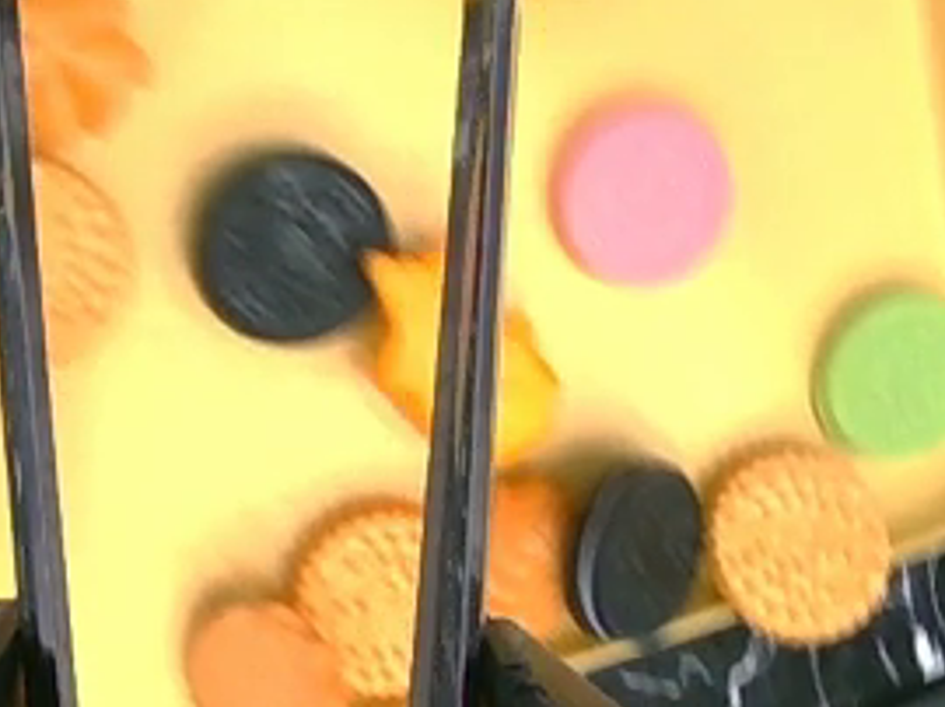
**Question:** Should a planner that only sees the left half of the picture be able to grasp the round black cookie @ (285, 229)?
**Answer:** yes

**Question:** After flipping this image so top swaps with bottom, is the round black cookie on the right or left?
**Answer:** left

